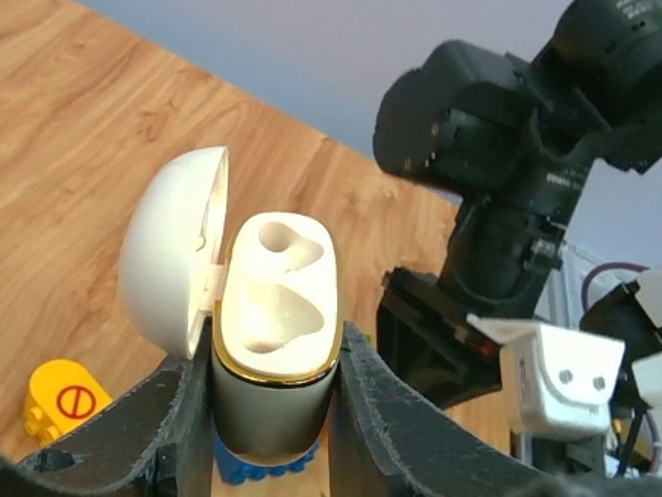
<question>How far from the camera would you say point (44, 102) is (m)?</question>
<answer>0.620 m.</answer>
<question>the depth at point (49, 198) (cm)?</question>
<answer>53.9 cm.</answer>
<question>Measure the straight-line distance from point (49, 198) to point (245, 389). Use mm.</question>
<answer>490 mm.</answer>
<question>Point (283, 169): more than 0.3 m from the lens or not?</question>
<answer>Yes.</answer>
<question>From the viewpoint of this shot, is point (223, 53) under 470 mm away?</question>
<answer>No.</answer>
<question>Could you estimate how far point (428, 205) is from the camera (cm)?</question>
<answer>80.9 cm.</answer>
